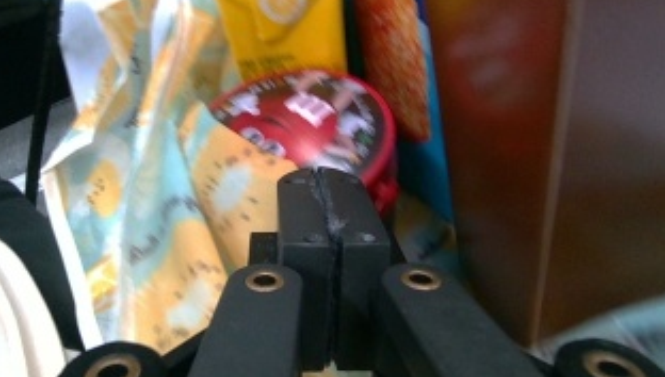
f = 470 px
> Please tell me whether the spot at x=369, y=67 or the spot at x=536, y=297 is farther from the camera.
Depth comparison of the spot at x=369, y=67 and the spot at x=536, y=297: the farther is the spot at x=369, y=67.
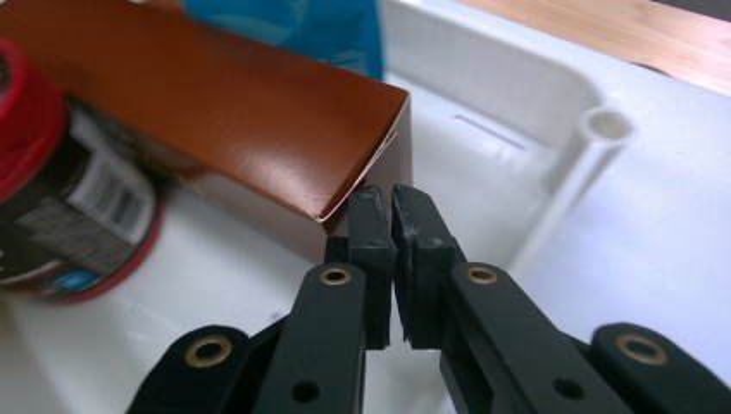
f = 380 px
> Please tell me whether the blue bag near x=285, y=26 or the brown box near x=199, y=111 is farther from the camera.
Depth comparison of the blue bag near x=285, y=26 and the brown box near x=199, y=111: the farther is the blue bag.
